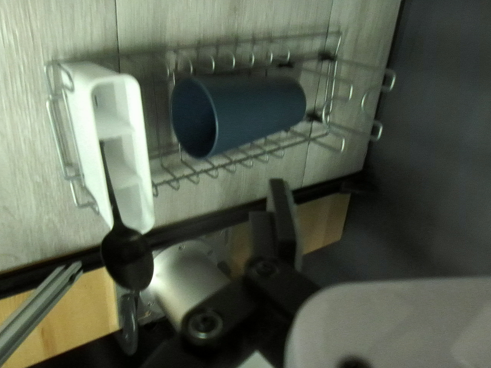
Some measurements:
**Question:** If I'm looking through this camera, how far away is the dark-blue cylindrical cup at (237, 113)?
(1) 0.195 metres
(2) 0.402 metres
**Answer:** 2

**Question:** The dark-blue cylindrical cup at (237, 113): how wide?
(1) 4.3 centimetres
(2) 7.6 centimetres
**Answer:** 2

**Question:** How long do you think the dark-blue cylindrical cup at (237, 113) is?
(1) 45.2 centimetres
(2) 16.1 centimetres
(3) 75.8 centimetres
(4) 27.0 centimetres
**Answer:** 2

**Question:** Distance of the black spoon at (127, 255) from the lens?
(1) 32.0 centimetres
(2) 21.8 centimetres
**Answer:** 1

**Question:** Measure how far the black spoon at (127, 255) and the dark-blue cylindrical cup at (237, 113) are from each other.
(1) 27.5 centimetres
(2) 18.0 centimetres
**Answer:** 2

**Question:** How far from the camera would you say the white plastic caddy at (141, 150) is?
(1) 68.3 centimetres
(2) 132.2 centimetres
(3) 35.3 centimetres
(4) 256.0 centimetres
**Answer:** 3

